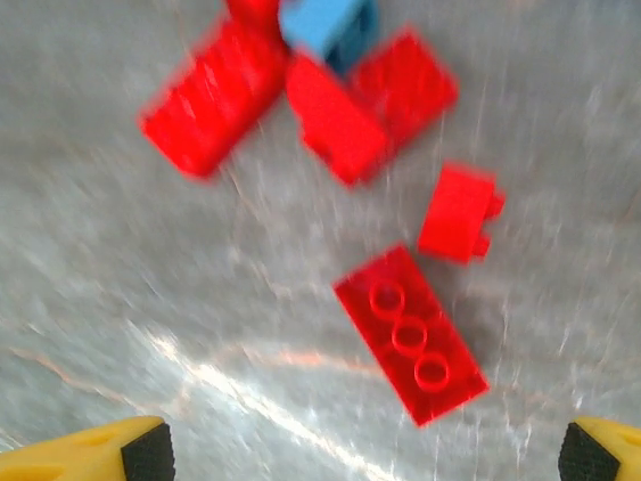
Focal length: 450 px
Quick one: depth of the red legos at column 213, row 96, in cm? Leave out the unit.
17.7
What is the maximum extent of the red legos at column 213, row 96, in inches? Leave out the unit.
2.5
